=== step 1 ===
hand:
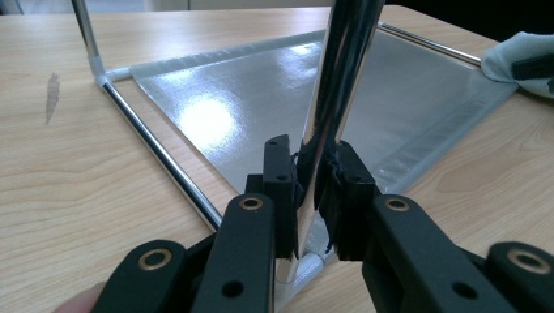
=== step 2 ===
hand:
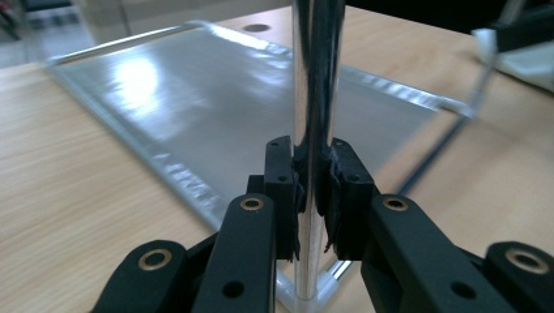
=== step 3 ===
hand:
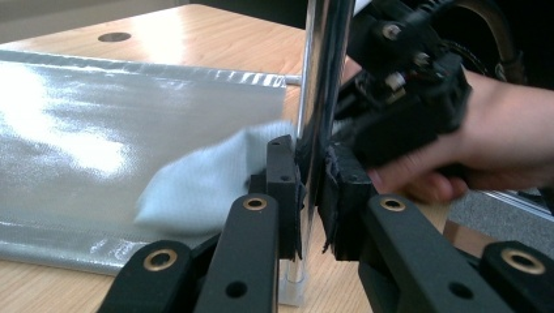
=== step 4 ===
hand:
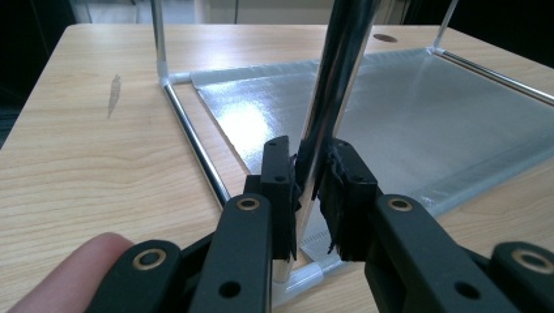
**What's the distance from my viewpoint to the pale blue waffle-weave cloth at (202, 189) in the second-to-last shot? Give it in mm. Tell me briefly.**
It's roughly 176 mm from the lens.

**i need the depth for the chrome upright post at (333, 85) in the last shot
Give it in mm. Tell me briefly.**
Around 80 mm.

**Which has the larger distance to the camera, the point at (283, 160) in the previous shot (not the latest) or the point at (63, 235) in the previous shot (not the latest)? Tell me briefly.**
the point at (63, 235) in the previous shot (not the latest)

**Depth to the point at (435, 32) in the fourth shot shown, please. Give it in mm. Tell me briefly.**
652 mm.

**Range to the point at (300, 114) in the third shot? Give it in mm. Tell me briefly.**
It's roughly 88 mm from the lens.

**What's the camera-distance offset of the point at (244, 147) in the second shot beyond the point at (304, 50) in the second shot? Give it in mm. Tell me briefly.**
186 mm farther.

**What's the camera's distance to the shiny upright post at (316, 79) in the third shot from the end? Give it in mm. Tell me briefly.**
Maybe 72 mm.

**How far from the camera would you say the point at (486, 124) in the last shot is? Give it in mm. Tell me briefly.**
Approximately 328 mm.

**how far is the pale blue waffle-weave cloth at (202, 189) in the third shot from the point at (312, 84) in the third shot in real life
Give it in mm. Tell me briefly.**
About 119 mm, straight-line.

